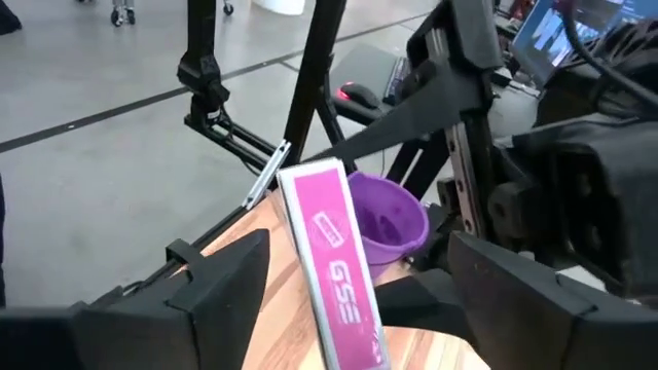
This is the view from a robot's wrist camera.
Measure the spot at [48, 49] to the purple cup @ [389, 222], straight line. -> about 2.89 metres
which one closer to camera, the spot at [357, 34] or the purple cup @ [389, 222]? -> the purple cup @ [389, 222]
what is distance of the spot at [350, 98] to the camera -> about 0.95 metres
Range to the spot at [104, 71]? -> about 2.33 metres
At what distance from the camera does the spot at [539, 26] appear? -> about 1.04 metres
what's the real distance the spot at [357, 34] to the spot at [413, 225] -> about 3.78 metres
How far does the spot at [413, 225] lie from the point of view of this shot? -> about 0.57 metres
